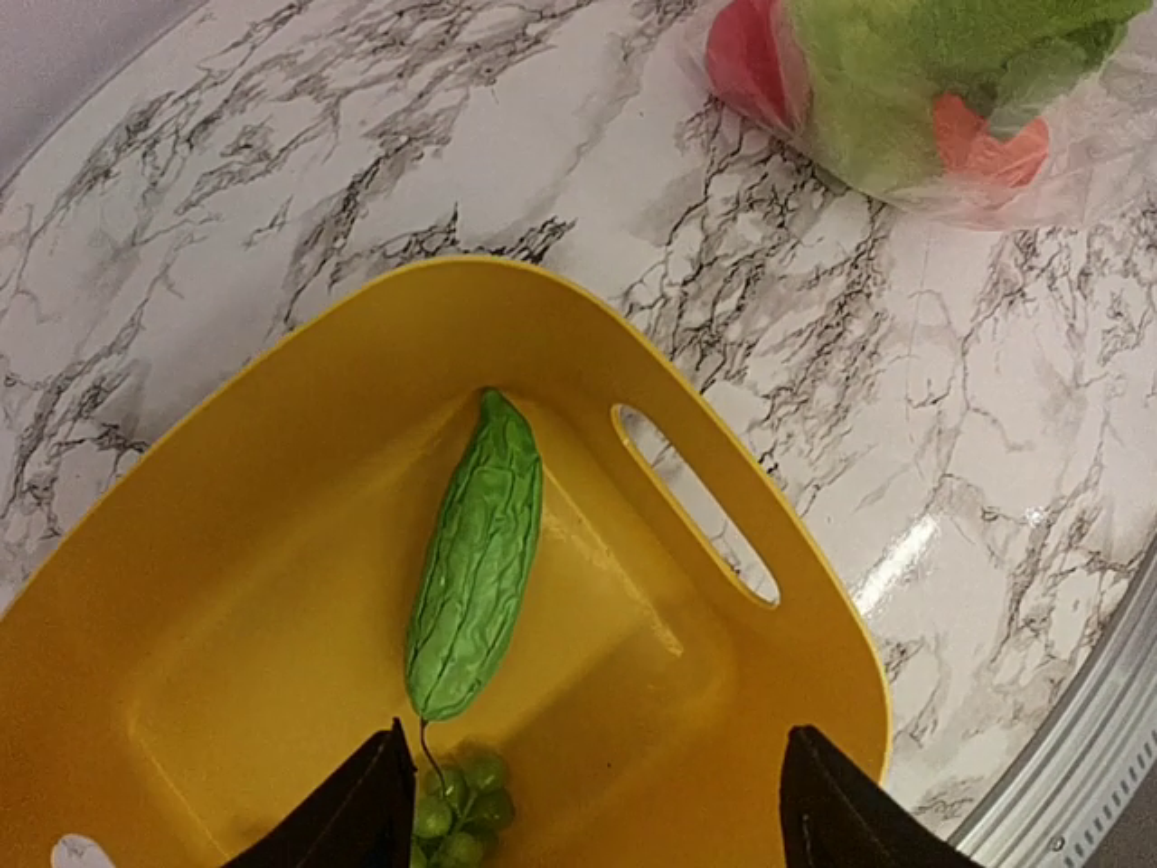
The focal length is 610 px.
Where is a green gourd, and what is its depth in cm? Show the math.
Position in the image: (483, 543)
Edge pixels: (427, 551), (526, 578)
Apparent size = sqrt((526 - 427)^2 + (578 - 551)^2) = 103 px
True size ≈ 3.8 cm
Depth = focal length * true size / apparent size = 610 * 3.8 / 103 = 22.5 cm
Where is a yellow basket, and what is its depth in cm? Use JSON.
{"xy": [203, 646], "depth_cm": 23.5}
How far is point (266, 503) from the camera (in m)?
0.214
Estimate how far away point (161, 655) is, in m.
0.228
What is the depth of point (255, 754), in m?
0.231
